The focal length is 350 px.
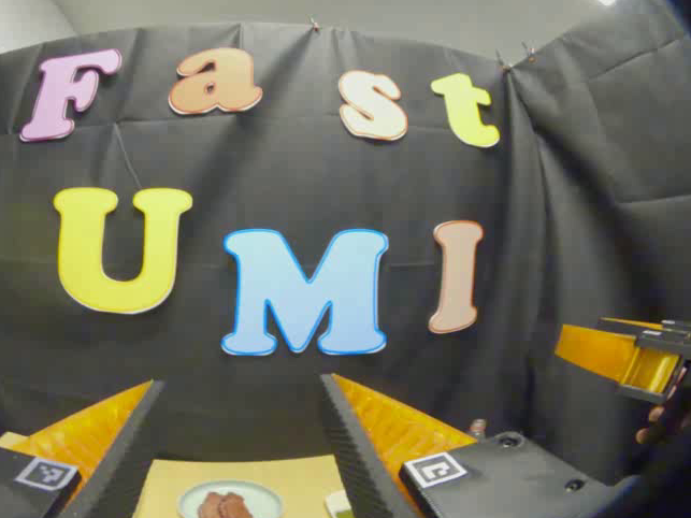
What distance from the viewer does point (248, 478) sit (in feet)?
1.773

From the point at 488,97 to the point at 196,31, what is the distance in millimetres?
691

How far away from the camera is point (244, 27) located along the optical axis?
532mm

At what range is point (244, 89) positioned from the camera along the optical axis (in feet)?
1.757

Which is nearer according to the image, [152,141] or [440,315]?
[152,141]

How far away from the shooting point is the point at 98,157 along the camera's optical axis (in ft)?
1.444

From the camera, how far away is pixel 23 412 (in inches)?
14.70

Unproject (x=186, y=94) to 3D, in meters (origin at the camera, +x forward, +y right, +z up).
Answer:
(0.496, -0.264, 0.336)

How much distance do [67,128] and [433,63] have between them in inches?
31.79

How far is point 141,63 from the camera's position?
0.463 meters

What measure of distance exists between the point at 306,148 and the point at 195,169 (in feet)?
0.648

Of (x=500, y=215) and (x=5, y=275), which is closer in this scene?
(x=5, y=275)

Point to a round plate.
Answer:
(229,508)

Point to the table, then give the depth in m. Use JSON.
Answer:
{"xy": [302, 477], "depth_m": 0.575}

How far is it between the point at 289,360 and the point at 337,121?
48.8 centimetres

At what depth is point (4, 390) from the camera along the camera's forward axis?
0.360 m

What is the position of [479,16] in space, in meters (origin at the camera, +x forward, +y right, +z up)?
(1.477, 0.990, 1.559)

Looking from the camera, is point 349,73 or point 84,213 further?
point 349,73

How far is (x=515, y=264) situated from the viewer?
693mm
